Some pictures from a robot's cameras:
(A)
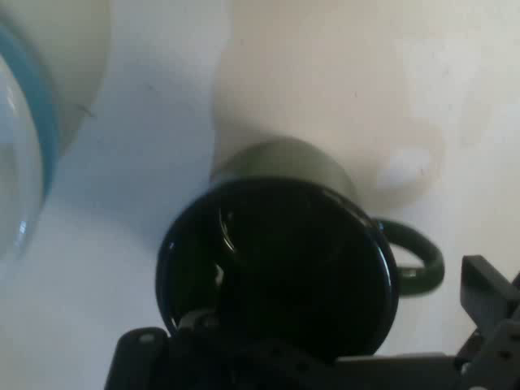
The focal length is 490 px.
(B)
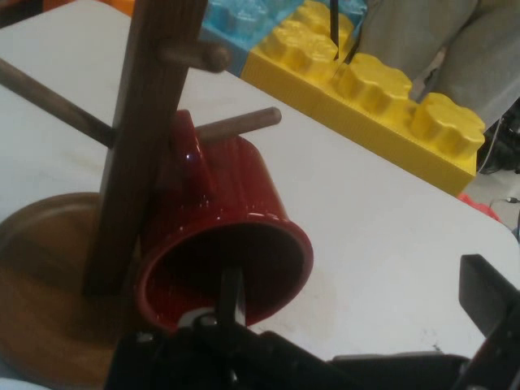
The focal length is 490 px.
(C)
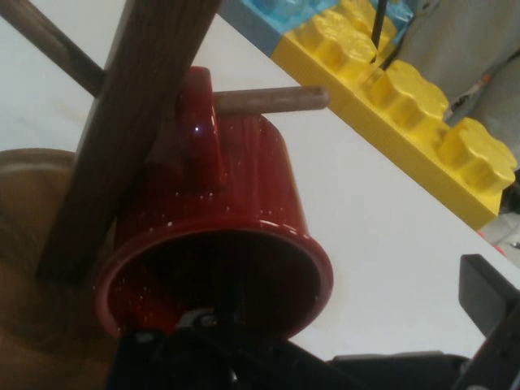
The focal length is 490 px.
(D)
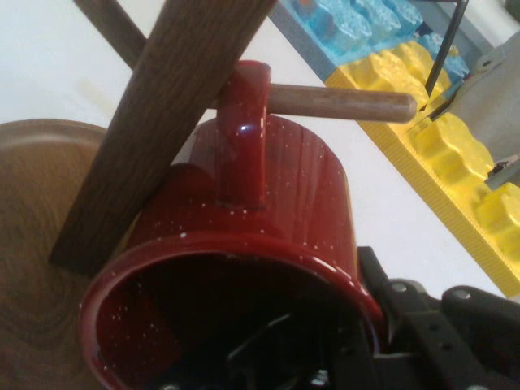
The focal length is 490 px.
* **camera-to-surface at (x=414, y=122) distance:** 0.83 m
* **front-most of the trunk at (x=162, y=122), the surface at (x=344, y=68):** the trunk at (x=162, y=122)
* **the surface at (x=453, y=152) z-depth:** 0.75 m
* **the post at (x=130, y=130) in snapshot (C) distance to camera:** 0.18 m
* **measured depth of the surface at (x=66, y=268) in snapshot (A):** 0.28 m
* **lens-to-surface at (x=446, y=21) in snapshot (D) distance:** 1.17 m
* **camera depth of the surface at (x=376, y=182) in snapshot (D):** 0.47 m
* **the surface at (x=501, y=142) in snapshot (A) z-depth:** 0.24 m
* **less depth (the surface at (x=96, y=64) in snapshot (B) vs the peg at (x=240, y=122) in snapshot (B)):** the peg at (x=240, y=122) in snapshot (B)
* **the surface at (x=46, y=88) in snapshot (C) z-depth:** 0.35 m
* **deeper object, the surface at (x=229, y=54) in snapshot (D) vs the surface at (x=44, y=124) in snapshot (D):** the surface at (x=44, y=124) in snapshot (D)
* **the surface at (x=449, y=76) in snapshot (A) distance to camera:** 0.23 m
